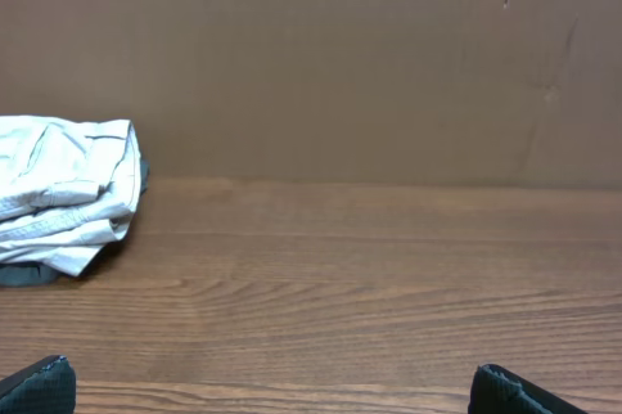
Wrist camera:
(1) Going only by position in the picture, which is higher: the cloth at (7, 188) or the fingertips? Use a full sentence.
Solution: In the picture, the cloth at (7, 188) appears higher than the fingertips.
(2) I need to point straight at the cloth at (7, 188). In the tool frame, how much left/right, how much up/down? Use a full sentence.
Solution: The alignment correction needed for the cloth at (7, 188) in the gripper's frame is 250mm to the left and 60mm down.
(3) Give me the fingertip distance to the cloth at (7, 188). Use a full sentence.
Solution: From the fingertips, the distance to the cloth at (7, 188) comes to 390mm.
